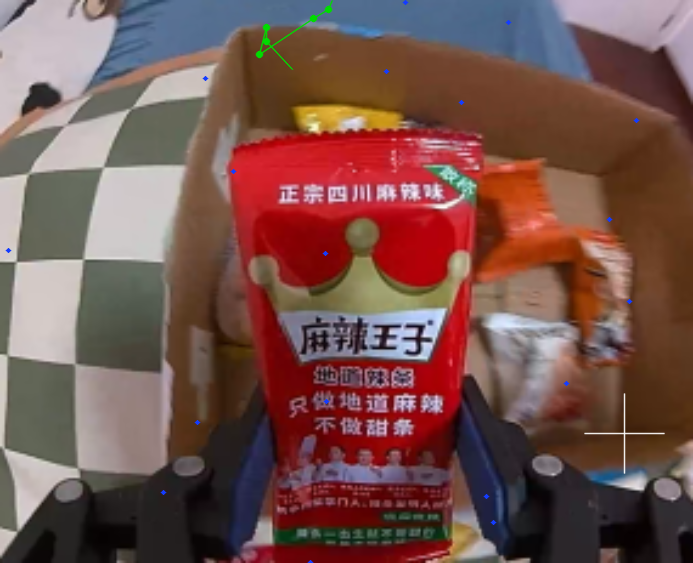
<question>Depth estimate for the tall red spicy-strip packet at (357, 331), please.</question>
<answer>3.6 inches</answer>
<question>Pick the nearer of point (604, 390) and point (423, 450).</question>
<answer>point (423, 450)</answer>
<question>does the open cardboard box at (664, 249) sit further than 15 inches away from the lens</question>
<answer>no</answer>
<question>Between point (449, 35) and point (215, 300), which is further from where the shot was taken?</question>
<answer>point (449, 35)</answer>
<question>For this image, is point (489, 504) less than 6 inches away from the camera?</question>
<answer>yes</answer>
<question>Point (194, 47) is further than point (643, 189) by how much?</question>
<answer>20.5 inches</answer>
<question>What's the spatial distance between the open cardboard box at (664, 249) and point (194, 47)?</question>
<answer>37.4 inches</answer>
